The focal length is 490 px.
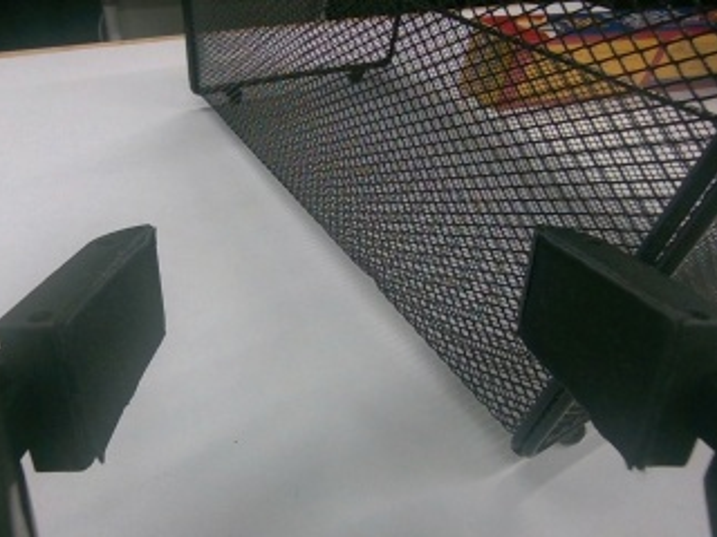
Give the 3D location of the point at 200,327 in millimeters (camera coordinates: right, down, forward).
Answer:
(-64, 24, 192)

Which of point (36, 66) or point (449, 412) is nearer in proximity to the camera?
point (449, 412)

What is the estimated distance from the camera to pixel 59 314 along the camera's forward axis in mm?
67

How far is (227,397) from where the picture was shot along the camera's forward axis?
17.0 centimetres

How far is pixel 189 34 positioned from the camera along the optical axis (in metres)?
0.307

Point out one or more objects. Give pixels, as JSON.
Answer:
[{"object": "mesh basket", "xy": [462, 168]}]

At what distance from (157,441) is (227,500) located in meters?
0.031

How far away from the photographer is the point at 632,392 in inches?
3.11

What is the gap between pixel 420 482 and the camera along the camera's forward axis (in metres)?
0.157

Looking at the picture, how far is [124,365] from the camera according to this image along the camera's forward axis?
0.276 feet

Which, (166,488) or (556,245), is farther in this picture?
(166,488)

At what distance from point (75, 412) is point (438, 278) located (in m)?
0.179

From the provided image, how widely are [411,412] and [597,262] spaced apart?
0.106m

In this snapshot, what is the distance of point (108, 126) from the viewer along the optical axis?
310 mm

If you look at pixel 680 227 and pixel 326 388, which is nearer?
pixel 680 227

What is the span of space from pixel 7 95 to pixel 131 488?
0.329m

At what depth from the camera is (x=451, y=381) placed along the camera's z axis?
0.189 meters

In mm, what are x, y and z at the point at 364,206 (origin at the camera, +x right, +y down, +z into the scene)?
(2, -34, 267)
